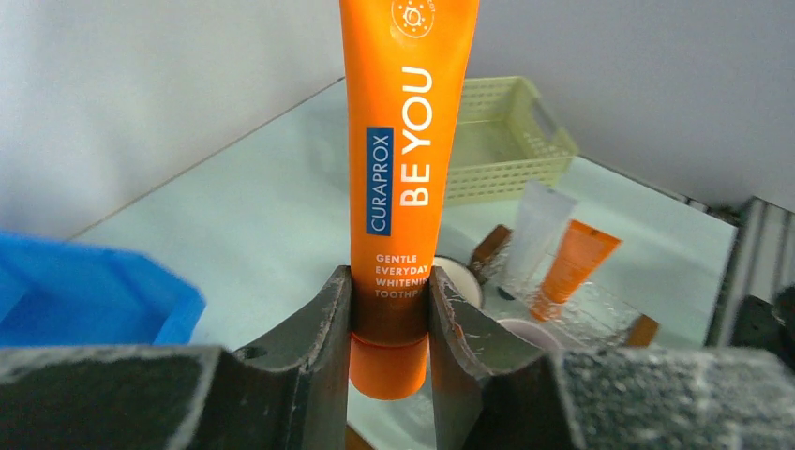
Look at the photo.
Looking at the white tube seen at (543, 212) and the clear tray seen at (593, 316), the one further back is the clear tray.
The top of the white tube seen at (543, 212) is 7.0 inches above the work surface.
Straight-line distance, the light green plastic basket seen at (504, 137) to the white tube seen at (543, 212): 14.2 inches.
